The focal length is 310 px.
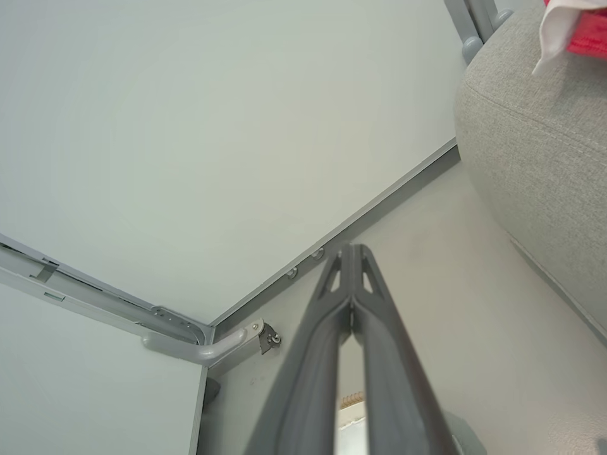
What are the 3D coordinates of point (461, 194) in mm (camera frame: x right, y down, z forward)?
(345, -71, 643)

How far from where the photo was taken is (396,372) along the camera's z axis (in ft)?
0.194

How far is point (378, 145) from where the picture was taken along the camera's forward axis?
64.4cm

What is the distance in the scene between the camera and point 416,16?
0.505 metres

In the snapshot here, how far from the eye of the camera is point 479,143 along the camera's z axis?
302mm

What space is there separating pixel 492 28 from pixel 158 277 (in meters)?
0.902

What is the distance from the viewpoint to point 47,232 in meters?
0.703

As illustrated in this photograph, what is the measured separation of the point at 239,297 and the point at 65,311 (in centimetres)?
37.5

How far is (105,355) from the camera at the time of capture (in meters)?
0.678

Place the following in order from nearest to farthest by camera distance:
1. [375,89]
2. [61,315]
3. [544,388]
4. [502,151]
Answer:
[502,151], [544,388], [375,89], [61,315]

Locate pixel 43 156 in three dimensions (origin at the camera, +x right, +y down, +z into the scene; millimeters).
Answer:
(-470, -129, 602)

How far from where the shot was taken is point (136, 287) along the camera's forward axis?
82.8 cm

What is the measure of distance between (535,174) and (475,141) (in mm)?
94

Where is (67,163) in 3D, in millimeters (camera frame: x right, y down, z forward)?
(-436, -118, 616)

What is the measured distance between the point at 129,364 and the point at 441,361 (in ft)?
2.097

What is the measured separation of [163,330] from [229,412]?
0.270 meters

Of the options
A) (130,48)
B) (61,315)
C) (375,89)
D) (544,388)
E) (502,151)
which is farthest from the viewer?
(61,315)

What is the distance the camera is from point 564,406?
34.3cm

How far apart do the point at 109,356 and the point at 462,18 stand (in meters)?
0.951

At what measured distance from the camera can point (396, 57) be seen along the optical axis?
54.3 cm

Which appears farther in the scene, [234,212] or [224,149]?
[234,212]

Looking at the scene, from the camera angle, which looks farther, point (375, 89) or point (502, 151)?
point (375, 89)
